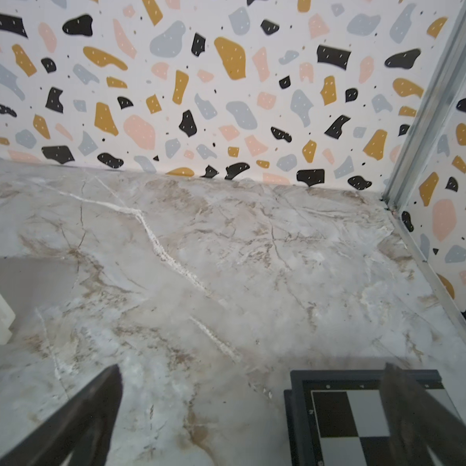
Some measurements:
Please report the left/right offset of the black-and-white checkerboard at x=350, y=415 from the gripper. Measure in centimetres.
right 7.2 centimetres
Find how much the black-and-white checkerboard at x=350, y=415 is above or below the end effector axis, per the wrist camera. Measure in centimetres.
down 11.0 centimetres
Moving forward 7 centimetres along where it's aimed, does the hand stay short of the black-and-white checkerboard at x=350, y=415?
no
